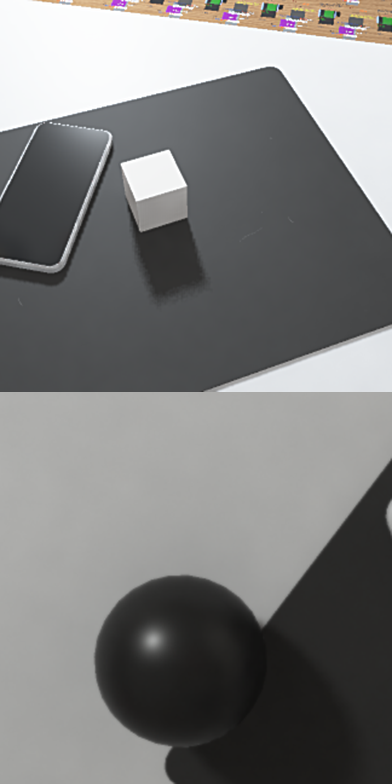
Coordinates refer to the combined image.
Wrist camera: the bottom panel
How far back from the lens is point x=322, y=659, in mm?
Depth: 320 mm.
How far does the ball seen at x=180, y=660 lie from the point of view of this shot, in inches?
Somewhere near 10.0 in.
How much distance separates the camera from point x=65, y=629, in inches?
It's 12.8 in away.
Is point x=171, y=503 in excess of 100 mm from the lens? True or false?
True
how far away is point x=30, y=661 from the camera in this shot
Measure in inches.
13.0 in, roughly.
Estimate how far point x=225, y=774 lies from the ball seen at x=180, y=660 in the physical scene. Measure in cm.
They're about 10.3 cm apart.
